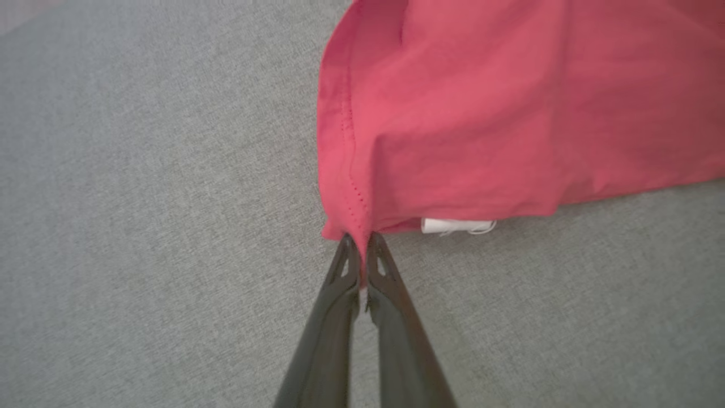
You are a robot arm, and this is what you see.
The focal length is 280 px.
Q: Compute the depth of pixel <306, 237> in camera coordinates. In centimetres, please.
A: Approximately 13.4 centimetres
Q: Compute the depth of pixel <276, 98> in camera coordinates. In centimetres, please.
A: Approximately 14.8 centimetres
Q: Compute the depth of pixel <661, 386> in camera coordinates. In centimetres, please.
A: Approximately 12.2 centimetres
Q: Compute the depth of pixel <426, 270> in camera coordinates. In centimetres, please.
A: Approximately 12.8 centimetres
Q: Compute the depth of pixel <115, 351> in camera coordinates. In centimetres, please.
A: Approximately 13.2 centimetres
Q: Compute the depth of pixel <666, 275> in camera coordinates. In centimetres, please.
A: Approximately 12.5 centimetres
